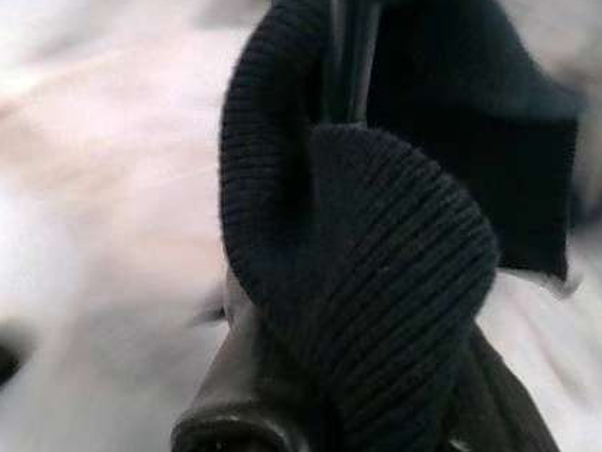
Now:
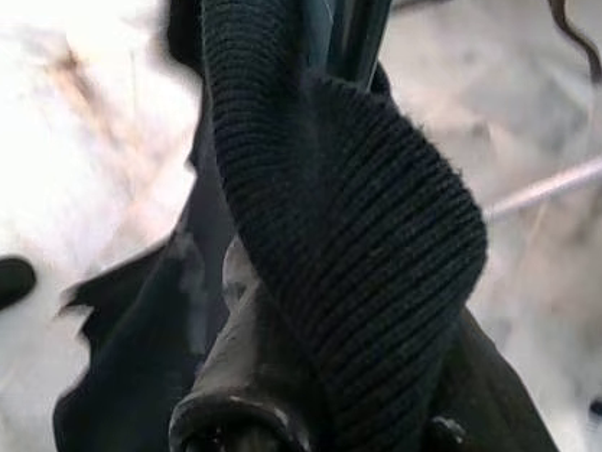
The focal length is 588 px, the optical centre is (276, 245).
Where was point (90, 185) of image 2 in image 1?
[37, 239]
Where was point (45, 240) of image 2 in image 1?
[11, 308]
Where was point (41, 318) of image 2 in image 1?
[35, 386]
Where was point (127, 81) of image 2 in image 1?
[38, 125]
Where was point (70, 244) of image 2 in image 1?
[37, 304]
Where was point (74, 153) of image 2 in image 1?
[9, 214]
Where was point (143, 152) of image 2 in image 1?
[79, 188]
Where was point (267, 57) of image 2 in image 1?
on the gripper
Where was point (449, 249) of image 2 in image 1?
on the gripper
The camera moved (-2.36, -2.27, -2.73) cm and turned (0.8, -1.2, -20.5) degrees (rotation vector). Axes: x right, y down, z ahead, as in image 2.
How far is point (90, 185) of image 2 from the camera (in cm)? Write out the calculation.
Match in image 1: (37, 239)
Lens distortion: small
Corrected for the turn = (37, 239) rotated by (-0.8, 1.2, 20.5) degrees = (67, 167)
Shift in x = 67 - 90 = -23 px
Pixels from centre = 67 - 276 = -209 px
Depth = (focal length * move right - pixels from centre * move ahead) / shift = (588 * (-2.36) - (-209) * (-2.73)) / (-23) = (-1387.68 - 570.57) / (-23) = -1958.25 / (-23) = 85.1 cm
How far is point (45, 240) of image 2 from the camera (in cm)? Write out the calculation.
Match in image 1: (11, 308)
Lens distortion: small
Corrected for the turn = (11, 308) rotated by (-0.8, 1.2, 20.5) degrees = (19, 222)
Shift in x = 19 - 45 = -26 px
Pixels from centre = 19 - 276 = -257 px
Depth = (focal length * move right - pixels from centre * move ahead) / shift = (588 * (-2.36) - (-257) * (-2.73)) / (-26) = (-1387.68 - 701.61) / (-26) = -2089.29 / (-26) = 80.4 cm
